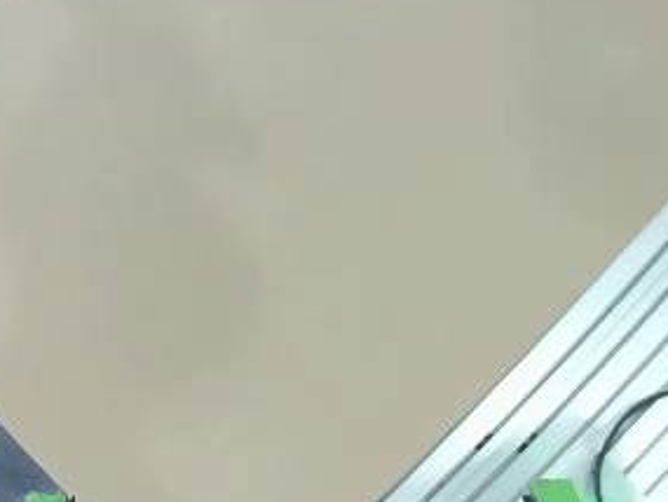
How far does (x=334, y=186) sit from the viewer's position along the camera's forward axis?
631mm

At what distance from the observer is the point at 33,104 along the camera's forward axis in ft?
2.122

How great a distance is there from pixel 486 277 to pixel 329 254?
11.7 centimetres

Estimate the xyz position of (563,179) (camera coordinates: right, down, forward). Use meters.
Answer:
(0.172, -0.054, 0.620)

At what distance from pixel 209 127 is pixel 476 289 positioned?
0.768 feet

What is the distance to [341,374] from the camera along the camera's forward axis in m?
0.626

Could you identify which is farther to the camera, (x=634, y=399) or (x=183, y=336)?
(x=634, y=399)

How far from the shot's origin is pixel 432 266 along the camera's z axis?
0.625m

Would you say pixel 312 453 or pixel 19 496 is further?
pixel 19 496

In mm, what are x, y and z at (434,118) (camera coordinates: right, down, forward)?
(75, -99, 628)

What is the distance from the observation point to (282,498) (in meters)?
0.625

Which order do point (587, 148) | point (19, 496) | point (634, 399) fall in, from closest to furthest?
point (587, 148), point (634, 399), point (19, 496)

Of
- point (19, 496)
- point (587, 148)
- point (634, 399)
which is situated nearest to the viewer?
point (587, 148)

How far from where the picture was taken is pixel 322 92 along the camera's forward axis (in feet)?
2.078

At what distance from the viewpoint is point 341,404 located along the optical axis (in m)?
0.625

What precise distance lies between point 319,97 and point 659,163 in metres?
0.263

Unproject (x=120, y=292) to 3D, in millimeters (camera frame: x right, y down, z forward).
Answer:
(-163, 31, 638)

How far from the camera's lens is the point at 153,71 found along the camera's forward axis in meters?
0.642

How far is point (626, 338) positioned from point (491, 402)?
5.48 inches

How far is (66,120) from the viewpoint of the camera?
25.38 inches

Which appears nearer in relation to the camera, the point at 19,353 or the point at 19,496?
the point at 19,353

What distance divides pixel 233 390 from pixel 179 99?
0.739 ft

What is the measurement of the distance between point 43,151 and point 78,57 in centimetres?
8.0
